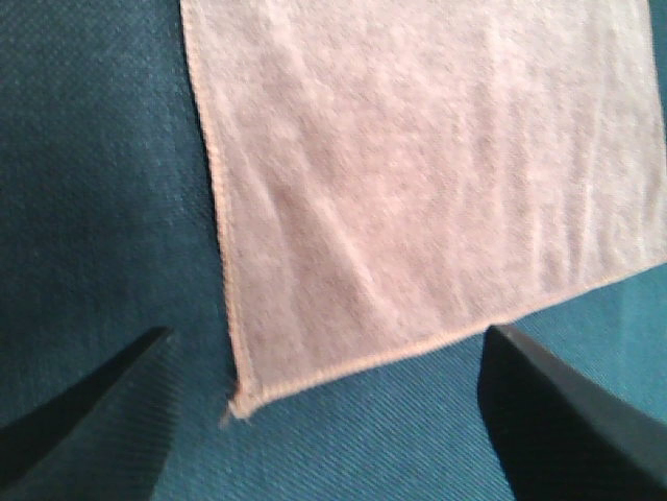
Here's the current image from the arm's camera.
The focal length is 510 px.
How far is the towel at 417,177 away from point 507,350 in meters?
~0.117 m
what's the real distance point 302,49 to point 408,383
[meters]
~0.133 m
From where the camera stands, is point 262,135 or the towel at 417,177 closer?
point 262,135
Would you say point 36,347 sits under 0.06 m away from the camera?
nope
